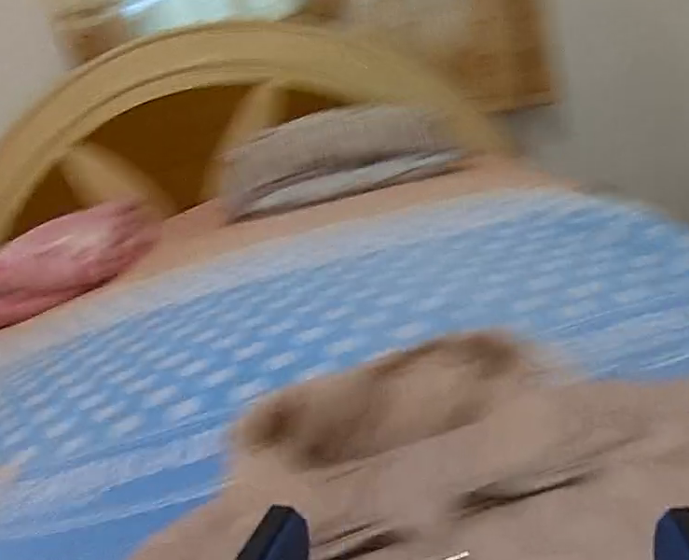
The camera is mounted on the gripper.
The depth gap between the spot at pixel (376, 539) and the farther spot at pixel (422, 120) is 110.1 centimetres.
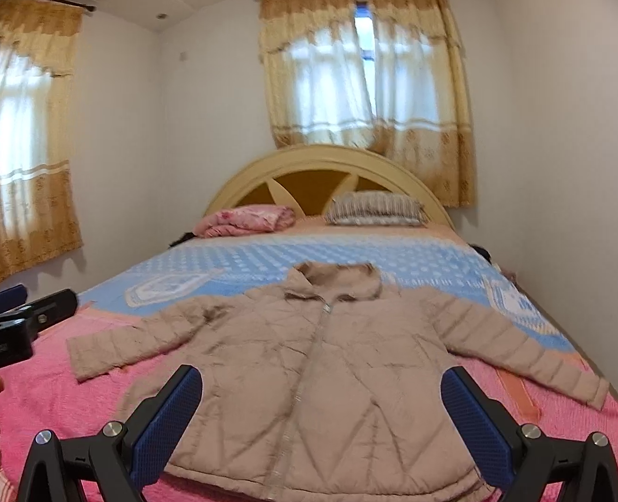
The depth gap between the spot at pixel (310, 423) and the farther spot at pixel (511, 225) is 144.9 centimetres.
